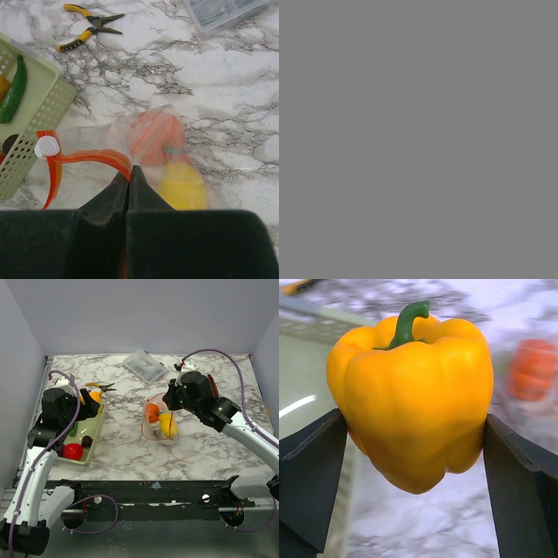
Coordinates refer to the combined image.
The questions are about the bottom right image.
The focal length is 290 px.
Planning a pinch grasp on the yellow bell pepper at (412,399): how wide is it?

roughly 7.1 cm

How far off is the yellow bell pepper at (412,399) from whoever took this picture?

Roughly 10.7 cm from the viewpoint.

